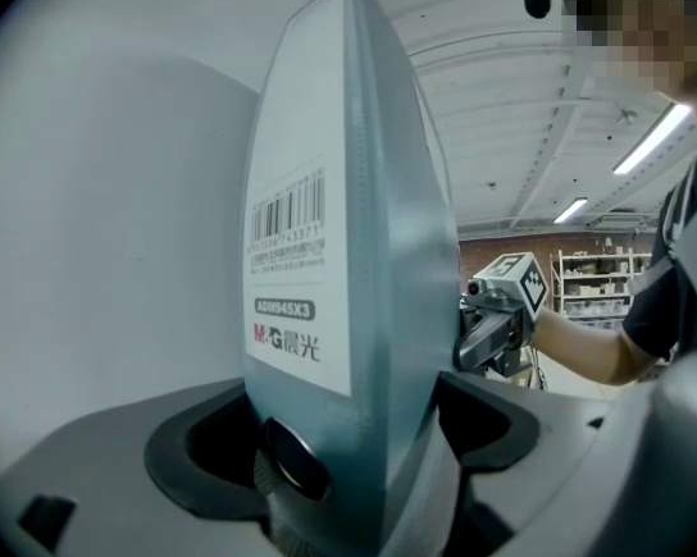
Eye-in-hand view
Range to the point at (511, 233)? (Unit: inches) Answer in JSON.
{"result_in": 152.6}
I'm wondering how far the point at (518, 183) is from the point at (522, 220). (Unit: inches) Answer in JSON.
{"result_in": 74.8}
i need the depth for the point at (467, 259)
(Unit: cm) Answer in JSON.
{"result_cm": 484.5}
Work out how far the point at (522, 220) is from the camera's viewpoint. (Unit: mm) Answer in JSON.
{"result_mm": 3474}
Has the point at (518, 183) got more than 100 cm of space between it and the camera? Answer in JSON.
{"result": true}
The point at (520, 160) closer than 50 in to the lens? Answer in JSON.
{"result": false}
